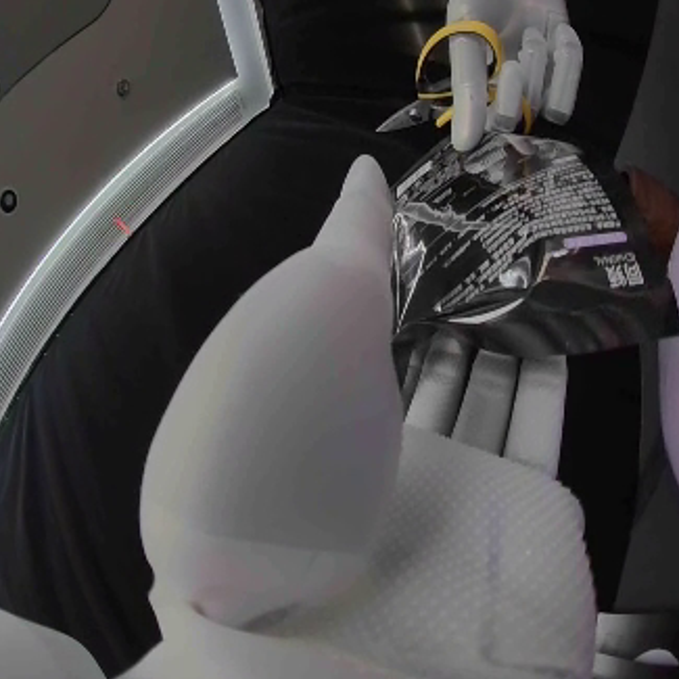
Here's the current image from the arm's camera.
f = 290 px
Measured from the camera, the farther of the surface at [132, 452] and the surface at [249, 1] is the surface at [249, 1].
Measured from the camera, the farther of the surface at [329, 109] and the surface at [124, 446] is the surface at [329, 109].
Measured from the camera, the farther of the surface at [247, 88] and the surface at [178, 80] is the surface at [247, 88].
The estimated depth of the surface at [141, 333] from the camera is 32.2 in.
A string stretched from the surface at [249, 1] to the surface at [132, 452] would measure 65.9 in.
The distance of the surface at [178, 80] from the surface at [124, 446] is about 49.1 in.
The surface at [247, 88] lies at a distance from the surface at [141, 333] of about 47.2 in.
